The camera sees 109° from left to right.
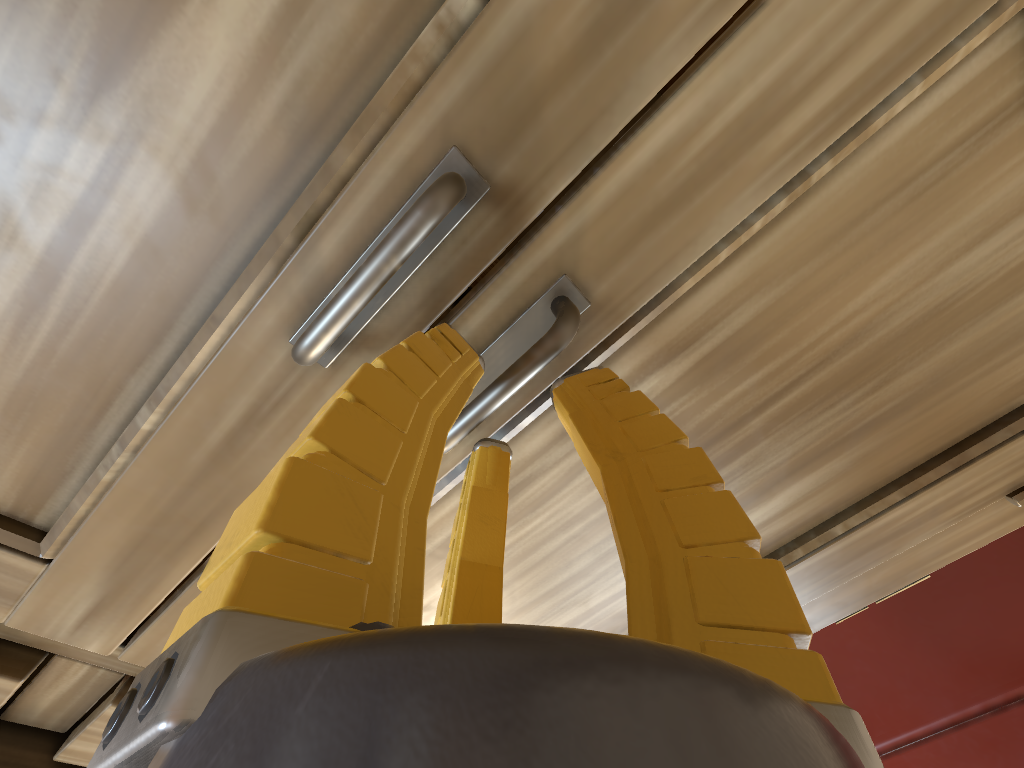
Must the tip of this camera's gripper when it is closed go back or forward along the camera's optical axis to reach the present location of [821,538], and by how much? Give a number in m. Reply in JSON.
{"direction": "forward", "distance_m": 0.112}

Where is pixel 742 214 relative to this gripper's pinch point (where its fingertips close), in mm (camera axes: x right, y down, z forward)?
(93, -77, 11)

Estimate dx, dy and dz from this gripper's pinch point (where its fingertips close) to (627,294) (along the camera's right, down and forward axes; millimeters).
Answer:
(51, -47, 21)

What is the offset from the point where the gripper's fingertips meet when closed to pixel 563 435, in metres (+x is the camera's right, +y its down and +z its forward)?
(0.029, 0.018, 0.062)

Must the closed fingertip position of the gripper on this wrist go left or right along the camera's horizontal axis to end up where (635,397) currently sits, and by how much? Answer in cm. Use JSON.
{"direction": "right", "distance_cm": 3.8}

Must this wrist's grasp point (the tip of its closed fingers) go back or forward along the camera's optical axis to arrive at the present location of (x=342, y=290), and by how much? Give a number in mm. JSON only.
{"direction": "back", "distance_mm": 18}

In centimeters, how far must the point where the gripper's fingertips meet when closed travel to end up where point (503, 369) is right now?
3.3

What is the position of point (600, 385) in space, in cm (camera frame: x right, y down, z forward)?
(2.9, 0.0, 11.9)

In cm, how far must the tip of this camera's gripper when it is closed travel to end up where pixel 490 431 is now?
4.9

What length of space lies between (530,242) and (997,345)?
0.858 ft

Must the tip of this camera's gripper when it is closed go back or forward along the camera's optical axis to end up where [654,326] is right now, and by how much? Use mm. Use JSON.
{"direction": "forward", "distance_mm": 39}

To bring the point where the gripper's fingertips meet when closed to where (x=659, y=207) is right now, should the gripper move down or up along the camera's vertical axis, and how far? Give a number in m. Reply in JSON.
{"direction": "up", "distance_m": 0.077}

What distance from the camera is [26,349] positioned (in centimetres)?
15.2

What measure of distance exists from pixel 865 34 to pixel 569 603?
1.048ft

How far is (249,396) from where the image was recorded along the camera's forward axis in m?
0.161

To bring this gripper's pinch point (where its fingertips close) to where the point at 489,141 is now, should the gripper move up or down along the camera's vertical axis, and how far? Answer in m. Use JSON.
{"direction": "up", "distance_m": 0.093}

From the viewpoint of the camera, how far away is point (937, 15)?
0.404 feet

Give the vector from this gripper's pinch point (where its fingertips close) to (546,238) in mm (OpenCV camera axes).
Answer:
(15, -66, 8)

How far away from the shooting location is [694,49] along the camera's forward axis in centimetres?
12.1

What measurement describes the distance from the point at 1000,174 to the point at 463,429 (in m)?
0.252
